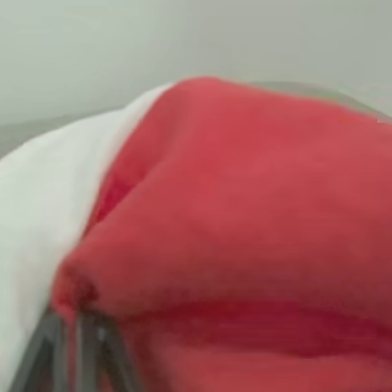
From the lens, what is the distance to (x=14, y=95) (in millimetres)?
536

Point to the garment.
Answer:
(382, 241)

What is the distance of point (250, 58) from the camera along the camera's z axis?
76.0 cm

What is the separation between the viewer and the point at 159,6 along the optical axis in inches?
24.26

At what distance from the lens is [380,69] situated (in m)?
1.007

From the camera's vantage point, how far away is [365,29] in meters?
0.916
